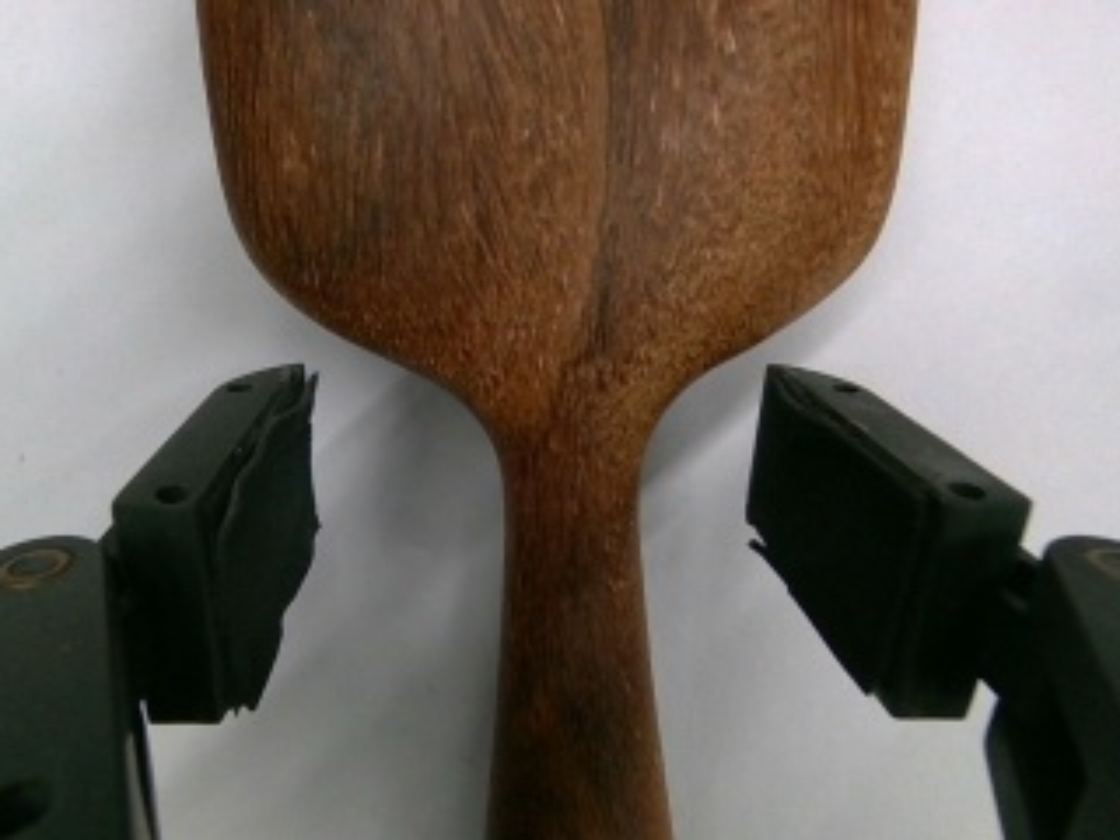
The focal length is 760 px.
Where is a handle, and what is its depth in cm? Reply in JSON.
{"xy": [575, 761], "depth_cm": 9.8}
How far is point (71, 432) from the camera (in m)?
0.12
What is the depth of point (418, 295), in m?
0.09
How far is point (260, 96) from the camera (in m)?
0.08
